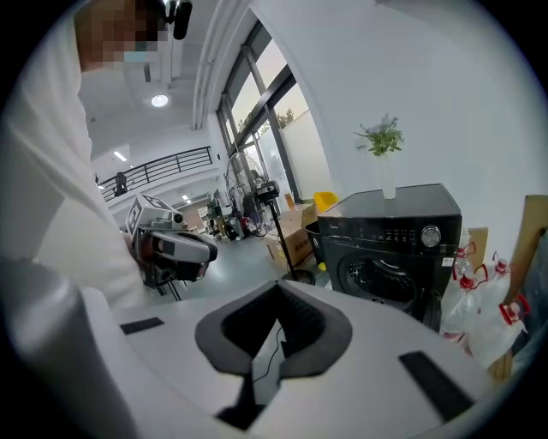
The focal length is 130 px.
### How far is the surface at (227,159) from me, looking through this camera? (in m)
about 4.029 meters

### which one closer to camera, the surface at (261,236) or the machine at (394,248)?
the machine at (394,248)

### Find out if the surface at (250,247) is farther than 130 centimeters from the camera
yes

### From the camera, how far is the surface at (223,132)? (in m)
about 3.744 meters

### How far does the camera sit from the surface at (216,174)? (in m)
about 4.680 meters

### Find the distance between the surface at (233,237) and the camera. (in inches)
about 150.4 inches

